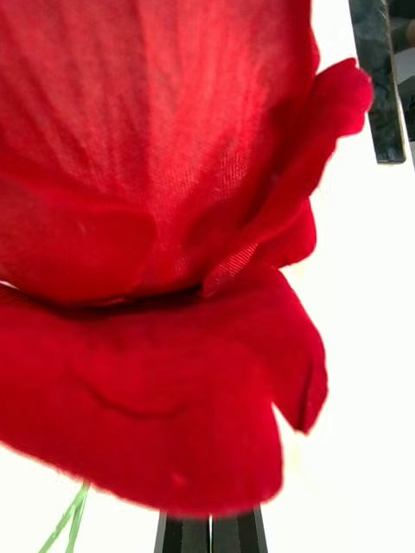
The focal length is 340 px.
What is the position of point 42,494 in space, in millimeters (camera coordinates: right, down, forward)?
(-104, 141, 218)

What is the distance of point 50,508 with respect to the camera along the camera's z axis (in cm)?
21.9

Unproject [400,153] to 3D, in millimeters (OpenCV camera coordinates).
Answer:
(193, -122, 329)

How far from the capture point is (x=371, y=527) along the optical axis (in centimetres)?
23.9

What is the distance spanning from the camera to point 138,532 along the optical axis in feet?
0.764

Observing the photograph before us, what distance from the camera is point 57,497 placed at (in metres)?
0.221

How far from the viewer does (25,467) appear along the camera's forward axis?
216 mm

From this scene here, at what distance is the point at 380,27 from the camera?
32.9 centimetres

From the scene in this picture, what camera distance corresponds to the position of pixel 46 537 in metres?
0.218

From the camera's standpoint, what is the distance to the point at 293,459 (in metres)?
0.251

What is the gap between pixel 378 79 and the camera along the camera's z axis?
1.075ft
